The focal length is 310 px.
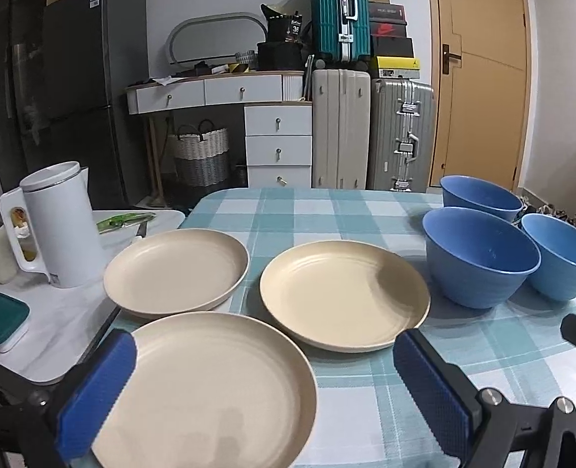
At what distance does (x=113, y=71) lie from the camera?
1.345 meters

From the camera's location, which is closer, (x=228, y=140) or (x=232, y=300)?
(x=232, y=300)

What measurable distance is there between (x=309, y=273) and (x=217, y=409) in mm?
217

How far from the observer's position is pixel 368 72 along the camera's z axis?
1.447m

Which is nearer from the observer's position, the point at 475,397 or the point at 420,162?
the point at 475,397

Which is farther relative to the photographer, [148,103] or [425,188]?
[425,188]

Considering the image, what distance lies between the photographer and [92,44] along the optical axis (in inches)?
47.48

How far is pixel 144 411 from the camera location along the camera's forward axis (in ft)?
0.706

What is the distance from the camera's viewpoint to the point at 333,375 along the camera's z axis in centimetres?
26.5

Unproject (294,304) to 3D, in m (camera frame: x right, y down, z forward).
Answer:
(0.008, 0.081, 0.350)

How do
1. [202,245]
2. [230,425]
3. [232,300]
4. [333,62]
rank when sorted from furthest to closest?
1. [333,62]
2. [202,245]
3. [232,300]
4. [230,425]

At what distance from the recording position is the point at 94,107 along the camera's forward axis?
54.40 inches

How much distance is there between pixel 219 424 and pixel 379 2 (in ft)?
6.333

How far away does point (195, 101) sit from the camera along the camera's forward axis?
1.433m

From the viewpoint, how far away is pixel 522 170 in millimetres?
1987

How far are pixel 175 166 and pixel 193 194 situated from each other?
324 millimetres

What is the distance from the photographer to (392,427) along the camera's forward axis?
210 mm

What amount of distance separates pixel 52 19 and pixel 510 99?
319.5 centimetres

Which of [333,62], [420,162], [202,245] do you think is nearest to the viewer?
[202,245]

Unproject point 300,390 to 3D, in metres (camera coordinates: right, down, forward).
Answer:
(0.012, 0.131, 0.236)

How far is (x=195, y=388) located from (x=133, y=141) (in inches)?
71.35

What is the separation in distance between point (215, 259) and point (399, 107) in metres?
1.366

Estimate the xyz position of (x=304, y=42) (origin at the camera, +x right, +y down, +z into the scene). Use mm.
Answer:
(105, -1038, 1440)
